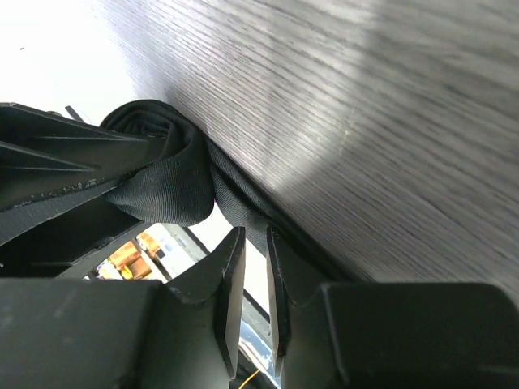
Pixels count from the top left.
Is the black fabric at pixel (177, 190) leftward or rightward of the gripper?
To bring the tool in line with the black fabric at pixel (177, 190), nudge it left.
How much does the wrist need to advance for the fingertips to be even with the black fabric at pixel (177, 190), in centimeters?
Along the gripper's pointing direction, the black fabric at pixel (177, 190) lies ahead of the fingertips by 1.1 cm.
